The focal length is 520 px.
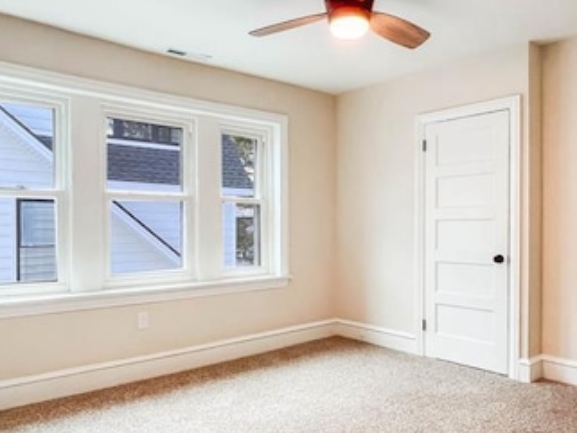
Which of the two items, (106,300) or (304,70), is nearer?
(106,300)

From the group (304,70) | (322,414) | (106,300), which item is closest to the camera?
(322,414)

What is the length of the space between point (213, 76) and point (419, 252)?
233 centimetres

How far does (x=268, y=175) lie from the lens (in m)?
4.91

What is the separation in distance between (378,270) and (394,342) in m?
0.69

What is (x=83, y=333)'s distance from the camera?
144 inches

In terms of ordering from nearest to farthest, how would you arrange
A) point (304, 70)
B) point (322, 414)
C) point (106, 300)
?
point (322, 414), point (106, 300), point (304, 70)

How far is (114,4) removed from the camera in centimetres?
320

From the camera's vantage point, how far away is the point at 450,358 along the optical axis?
14.0 feet

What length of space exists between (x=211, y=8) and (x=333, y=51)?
1.11m

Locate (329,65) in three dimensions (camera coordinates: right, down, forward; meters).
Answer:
(0.35, -1.24, 4.37)

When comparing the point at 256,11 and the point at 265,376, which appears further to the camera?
the point at 265,376

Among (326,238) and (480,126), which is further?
(326,238)

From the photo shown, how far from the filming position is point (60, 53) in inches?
142

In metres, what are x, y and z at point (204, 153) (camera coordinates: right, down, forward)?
(-0.71, -0.52, 4.41)

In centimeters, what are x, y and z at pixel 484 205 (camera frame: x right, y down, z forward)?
(155, -8, 405)

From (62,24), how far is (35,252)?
5.06 feet

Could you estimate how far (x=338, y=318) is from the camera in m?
5.28

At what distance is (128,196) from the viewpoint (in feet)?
13.1

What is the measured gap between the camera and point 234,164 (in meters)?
4.73

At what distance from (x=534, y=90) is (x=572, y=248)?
1193 millimetres

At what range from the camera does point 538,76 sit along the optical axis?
12.7 ft

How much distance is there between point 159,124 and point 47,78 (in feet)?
2.98
